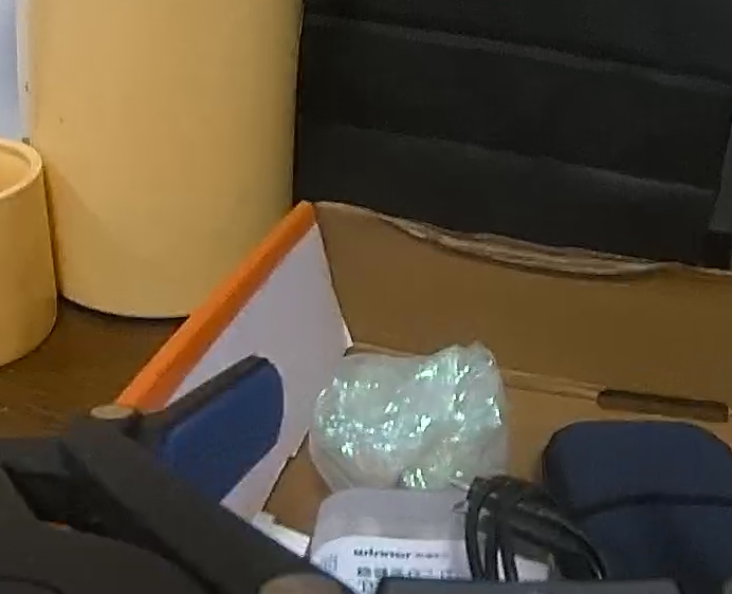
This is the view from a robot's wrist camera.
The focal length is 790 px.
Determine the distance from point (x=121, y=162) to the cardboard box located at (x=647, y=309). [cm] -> That's roughly 23.6 centimeters.
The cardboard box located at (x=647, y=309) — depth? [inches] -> Roughly 12.3 inches.
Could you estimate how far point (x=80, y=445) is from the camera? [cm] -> I'd say 9.4 centimeters.
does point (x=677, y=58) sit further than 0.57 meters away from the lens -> No.
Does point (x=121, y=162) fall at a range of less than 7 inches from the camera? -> No.
